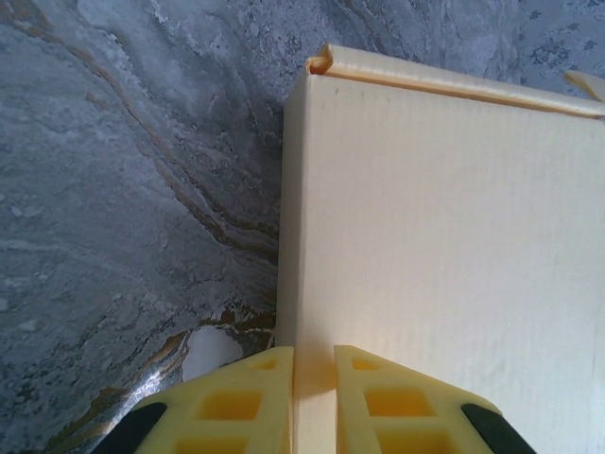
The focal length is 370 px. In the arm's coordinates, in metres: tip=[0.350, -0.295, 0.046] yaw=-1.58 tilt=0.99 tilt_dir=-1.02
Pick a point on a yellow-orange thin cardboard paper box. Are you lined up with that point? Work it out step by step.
Yellow-orange thin cardboard paper box: at (441, 236)
Where the gripper would land, going straight down: (312, 367)
Gap right in the picture ≈ 0.034 m
Gap up in the picture ≈ 0.032 m
Picture right, in the arm's axes = (cos(yaw), sin(yaw)) = (cos(-1.58), sin(-1.58)) = (-0.009, -1.000)
Picture up, in the arm's axes = (-sin(yaw), cos(yaw)) = (1.000, -0.009)
Move = gap right · picture right + gap up · picture up = 0.034 · (-0.009, -1.000) + 0.032 · (1.000, -0.009) = (0.032, -0.034) m
New position = tip + move = (0.350, -0.295) + (0.032, -0.034) = (0.382, -0.329) m
Distance to move = √(0.032² + (-0.034)²) = 0.047 m
Lined up (within 0.02 m)? 0.047 ≥ 0.02, so no
